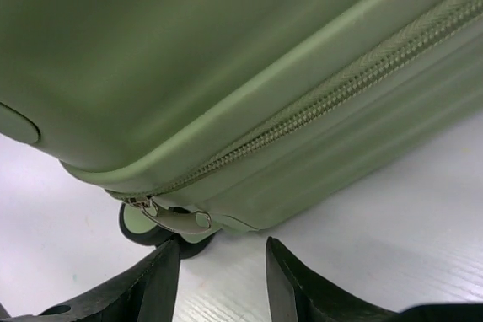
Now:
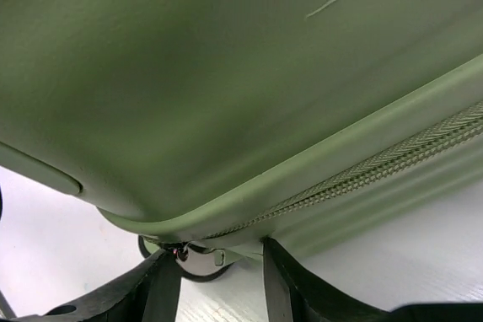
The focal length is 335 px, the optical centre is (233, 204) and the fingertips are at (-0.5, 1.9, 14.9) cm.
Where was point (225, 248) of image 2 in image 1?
[195, 208]
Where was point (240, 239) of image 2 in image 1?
[208, 192]
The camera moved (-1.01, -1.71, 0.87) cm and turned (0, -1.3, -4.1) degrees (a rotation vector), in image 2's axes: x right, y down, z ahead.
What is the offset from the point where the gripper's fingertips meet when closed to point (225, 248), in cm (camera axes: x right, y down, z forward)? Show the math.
Same point in image 1: (195, 208)
Lens distortion: small
With the camera's turn undone = (195, 208) rotated by (0, 1.3, 4.1) degrees = (202, 206)
Disparity in y = 206 - 248 = -42 px
Pixels from centre = 206 - 204 = 2 px
Depth = (focal length * move down - pixels from centre * move ahead) / disparity = (335 * (-1.71) - 2 * 0.87) / (-42) = (-572.85 - 1.74) / (-42) = -574.59 / (-42) = 13.7 cm
Right of the camera = (x - centre x) * depth / focal length = (225 - 233) * 13.7 / 335 = -0.3 cm
Down from the camera = (y - centre y) * depth / focal length = (248 - 204) * 13.7 / 335 = 1.8 cm
Offset = (right, down, depth) - fingertips = (-0.3, 1.8, 13.7) - (-0.5, 1.9, 14.9) = (0.2, -0.1, -1.2) cm
Between the fingers? maybe
